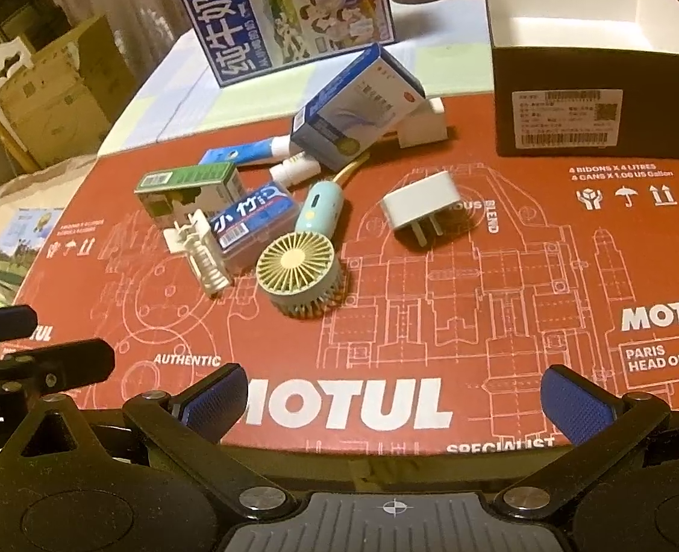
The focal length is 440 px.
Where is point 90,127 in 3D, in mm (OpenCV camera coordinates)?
(-803, -455, 1225)

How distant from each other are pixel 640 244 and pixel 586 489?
1.070ft

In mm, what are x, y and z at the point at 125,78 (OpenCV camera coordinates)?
(-750, -658, 1317)

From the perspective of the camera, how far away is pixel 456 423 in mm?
271

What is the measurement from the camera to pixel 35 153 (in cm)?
127.5

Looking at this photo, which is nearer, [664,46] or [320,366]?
[320,366]

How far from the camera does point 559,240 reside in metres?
0.33

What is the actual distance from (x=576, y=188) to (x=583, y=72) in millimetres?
105

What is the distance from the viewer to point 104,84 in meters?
1.20

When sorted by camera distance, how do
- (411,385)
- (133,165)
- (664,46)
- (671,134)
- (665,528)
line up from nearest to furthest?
(665,528)
(411,385)
(671,134)
(664,46)
(133,165)

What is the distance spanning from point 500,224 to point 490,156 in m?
0.09

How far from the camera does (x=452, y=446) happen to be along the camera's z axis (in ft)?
0.86

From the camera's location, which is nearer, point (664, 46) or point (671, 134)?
point (671, 134)

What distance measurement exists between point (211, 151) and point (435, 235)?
1.043 ft

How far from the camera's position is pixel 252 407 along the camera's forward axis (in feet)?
1.04

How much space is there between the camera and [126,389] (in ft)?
1.16

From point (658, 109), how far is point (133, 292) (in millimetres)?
526

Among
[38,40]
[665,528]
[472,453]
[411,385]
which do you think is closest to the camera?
[665,528]

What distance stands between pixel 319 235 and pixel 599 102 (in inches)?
10.50

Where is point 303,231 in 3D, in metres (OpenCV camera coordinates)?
(-0.030, -0.036, 0.367)

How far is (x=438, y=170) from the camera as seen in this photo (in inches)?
16.28

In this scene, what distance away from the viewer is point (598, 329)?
0.28m

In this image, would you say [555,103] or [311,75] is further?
[311,75]
